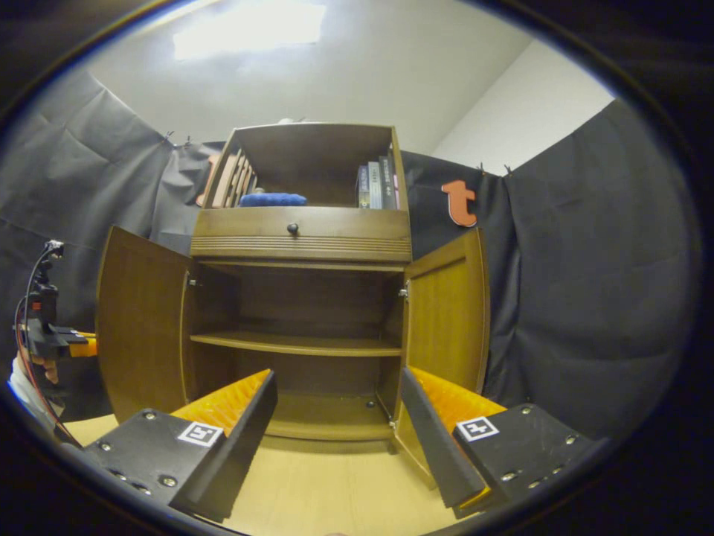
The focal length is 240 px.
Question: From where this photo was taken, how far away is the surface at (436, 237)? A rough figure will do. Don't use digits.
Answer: one hundred fourteen centimetres

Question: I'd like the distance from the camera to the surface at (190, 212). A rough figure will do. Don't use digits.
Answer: eighty-eight centimetres

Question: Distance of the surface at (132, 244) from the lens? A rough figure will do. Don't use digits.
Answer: thirty centimetres

